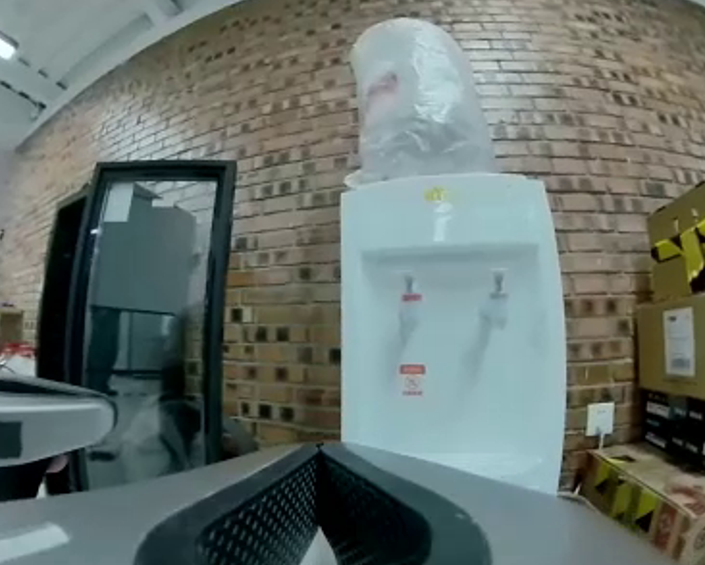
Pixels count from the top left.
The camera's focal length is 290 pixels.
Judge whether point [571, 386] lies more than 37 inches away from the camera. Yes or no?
no
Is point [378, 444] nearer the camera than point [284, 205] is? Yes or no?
yes
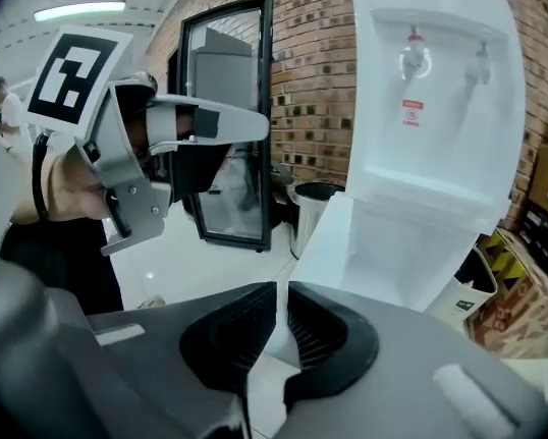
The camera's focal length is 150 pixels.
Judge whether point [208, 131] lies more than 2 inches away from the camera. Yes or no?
yes
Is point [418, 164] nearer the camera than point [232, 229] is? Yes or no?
yes
